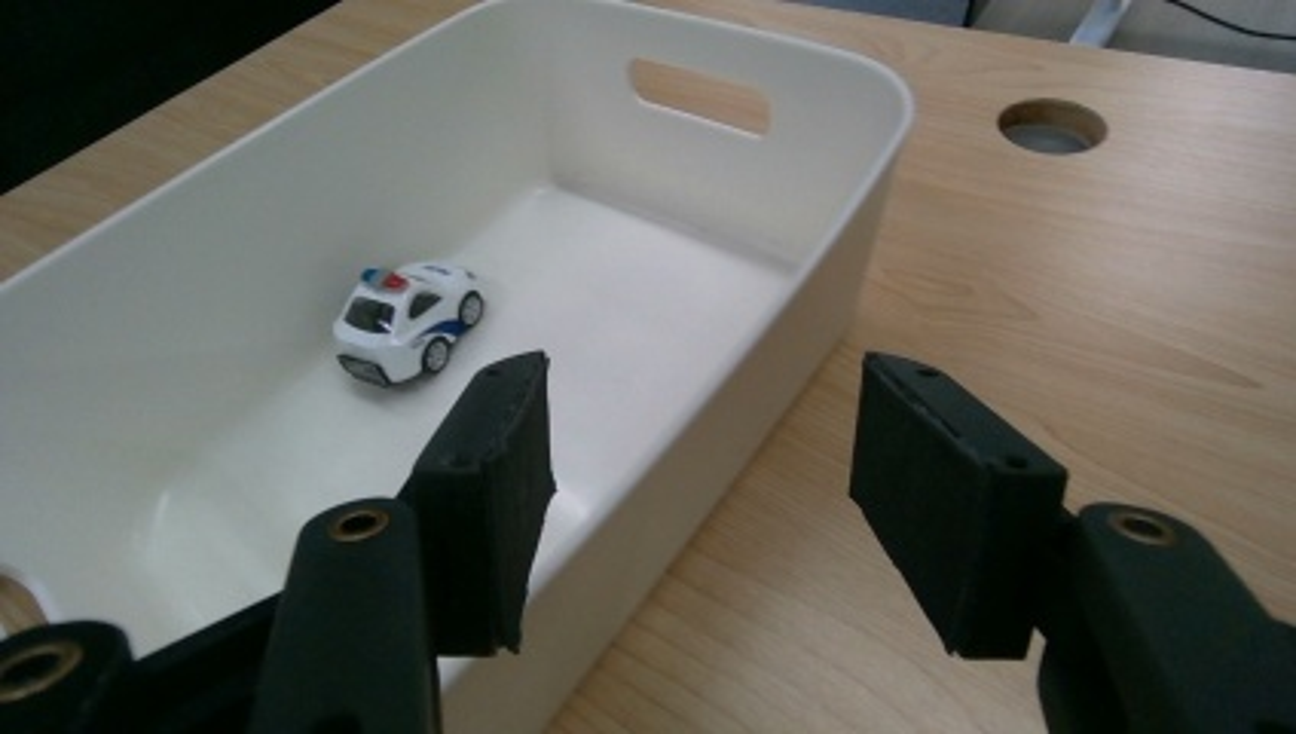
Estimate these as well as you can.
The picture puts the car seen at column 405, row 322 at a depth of 0.259 m.
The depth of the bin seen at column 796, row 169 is 0.261 m.
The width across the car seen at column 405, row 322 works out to 0.060 m.
